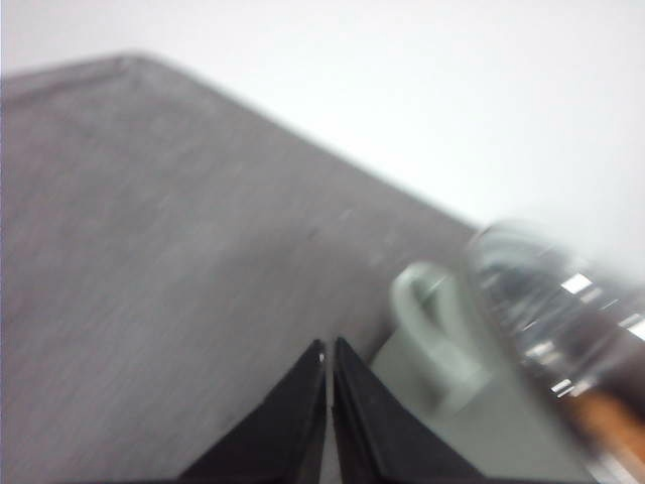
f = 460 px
<question>Need the camera-distance difference: point (x=585, y=250) minus point (x=48, y=88).</question>
<answer>29.5 cm</answer>
<question>Need the camera-distance difference: point (x=70, y=122) minus point (x=579, y=454).</question>
<answer>28.2 cm</answer>
<question>Need the camera-distance difference: point (x=187, y=65) minus point (x=182, y=363).</question>
<answer>42.3 cm</answer>
<question>i need the depth for point (x=455, y=179)</question>
<answer>75.6 cm</answer>
